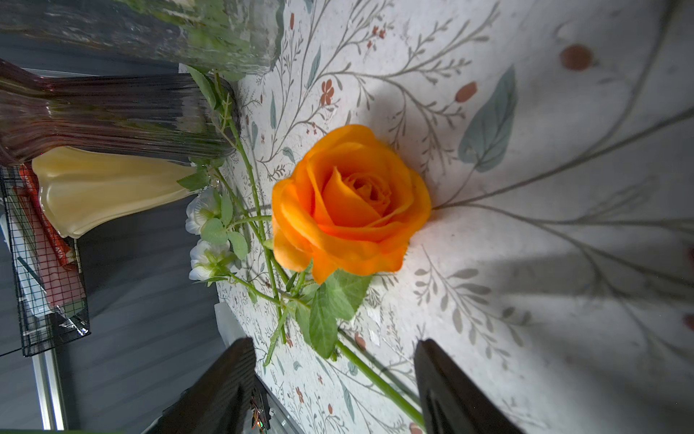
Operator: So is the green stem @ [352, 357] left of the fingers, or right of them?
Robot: From what I can see, right.
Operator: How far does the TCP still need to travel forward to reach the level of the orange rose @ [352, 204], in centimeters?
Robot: That'd be 2.7 centimeters.
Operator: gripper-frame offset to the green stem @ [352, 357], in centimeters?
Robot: Move 1.1 centimeters right, 8.2 centimeters down and 5.3 centimeters forward.
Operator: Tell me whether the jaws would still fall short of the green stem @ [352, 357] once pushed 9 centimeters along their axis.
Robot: no
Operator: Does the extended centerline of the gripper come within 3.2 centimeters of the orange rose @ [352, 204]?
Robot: no
